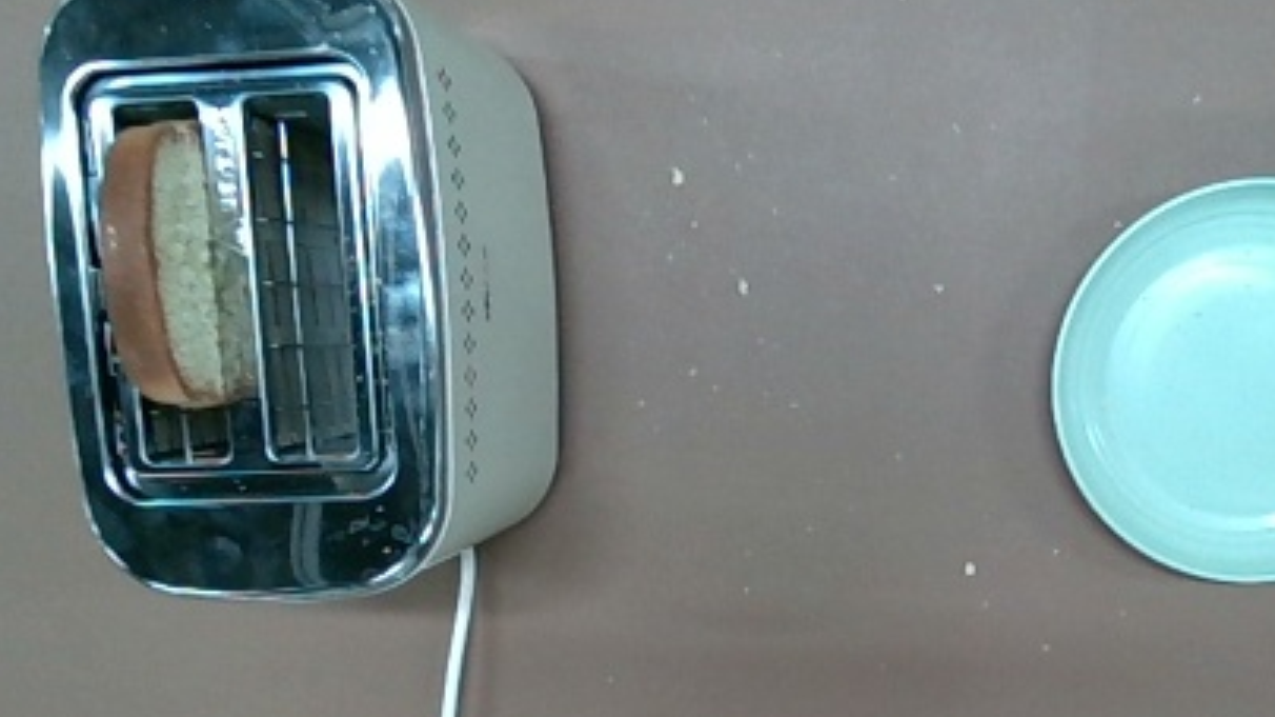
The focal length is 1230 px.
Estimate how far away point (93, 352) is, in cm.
46.5
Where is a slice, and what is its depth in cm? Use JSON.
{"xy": [178, 279], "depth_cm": 43.1}
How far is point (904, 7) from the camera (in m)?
0.608
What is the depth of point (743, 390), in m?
0.636
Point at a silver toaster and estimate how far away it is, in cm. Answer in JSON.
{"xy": [373, 162], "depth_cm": 45.3}
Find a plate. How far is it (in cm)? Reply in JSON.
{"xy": [1257, 367], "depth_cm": 60.9}
